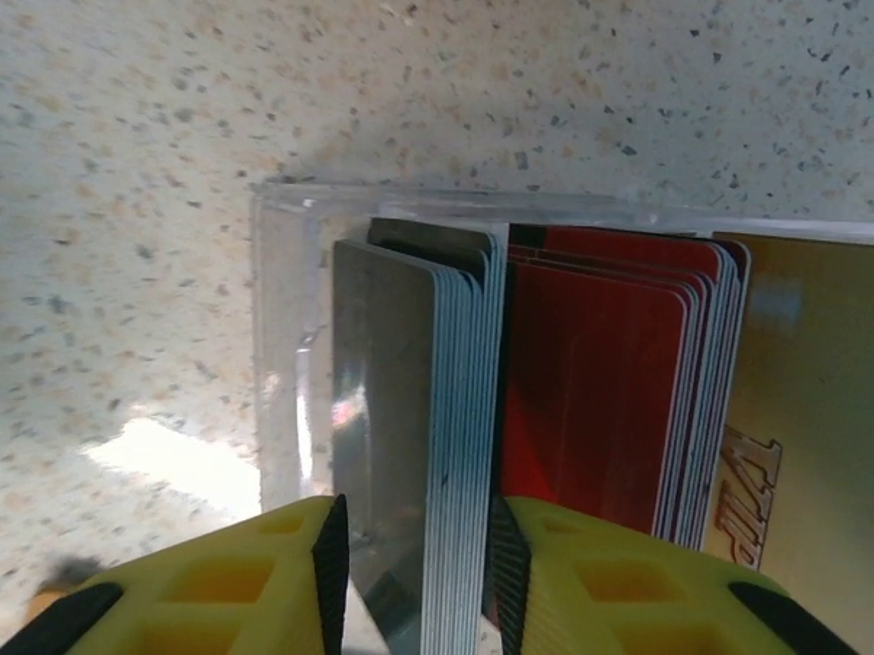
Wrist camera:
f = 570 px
- In Hebrew reading order, which of the credit cards @ (454, 365) or the beige card @ (802, 409) would be read last?
- the credit cards
- Would turning the camera to the left make the beige card @ (802, 409) drift toward the edge of the frame?
- yes
